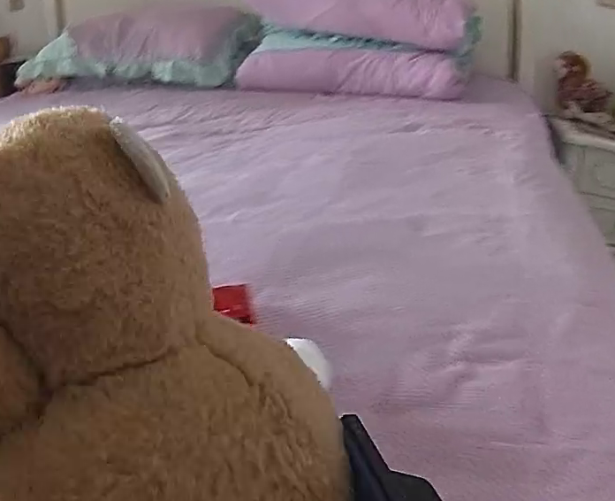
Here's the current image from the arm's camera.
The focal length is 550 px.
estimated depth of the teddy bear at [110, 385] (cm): 7.8
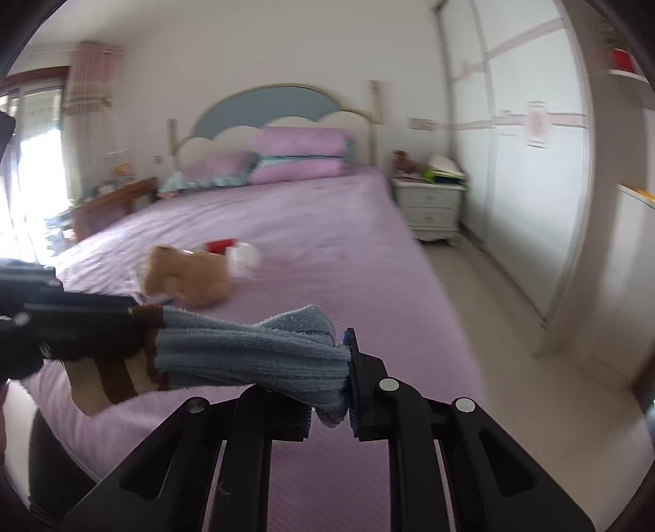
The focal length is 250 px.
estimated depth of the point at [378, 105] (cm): 153.5
